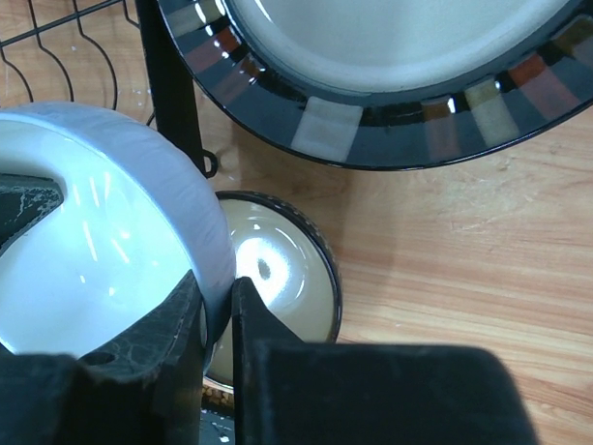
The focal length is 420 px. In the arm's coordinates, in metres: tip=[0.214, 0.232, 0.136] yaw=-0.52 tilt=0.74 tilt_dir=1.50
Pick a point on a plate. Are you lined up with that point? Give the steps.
Plate: pixel (390, 84)
Going straight down, the gripper lands at: (283, 231)
Gap right in the picture ≈ 0.051 m
Gap up in the picture ≈ 0.072 m
Picture right, in the arm's axes = (cos(yaw), sin(yaw)) = (cos(-0.52), sin(-0.52)) = (0.868, -0.497)
Picture up, in the arm's axes = (-sin(yaw), cos(yaw)) = (0.497, 0.868)
Move = gap right × picture right + gap up × picture up = 0.051 × (0.868, -0.497) + 0.072 × (0.497, 0.868) = (0.080, 0.037) m
Target = tip + move = (0.214, 0.232) + (0.080, 0.037) = (0.294, 0.269) m
Distance to move = √(0.080² + 0.037²) = 0.088 m
Lined up (within 0.02 m)? 0.088 ≥ 0.02, so no
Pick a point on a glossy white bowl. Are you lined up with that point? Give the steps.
Glossy white bowl: pixel (94, 266)
Going straight down, the gripper lands at: (283, 231)
Gap right in the picture ≈ -0.066 m
Gap up in the picture ≈ -0.006 m
Picture right, in the arm's axes = (cos(yaw), sin(yaw)) = (cos(-0.52), sin(-0.52)) = (0.868, -0.497)
Picture up, in the arm's axes = (-sin(yaw), cos(yaw)) = (0.497, 0.868)
Move = gap right × picture right + gap up × picture up = -0.066 × (0.868, -0.497) + (-0.006) × (0.497, 0.868) = (-0.060, 0.028) m
Target = tip + move = (0.214, 0.232) + (-0.060, 0.028) = (0.154, 0.260) m
Distance to move = √((-0.060)² + 0.028²) = 0.066 m
Lined up (within 0.02 m)? 0.066 ≥ 0.02, so no
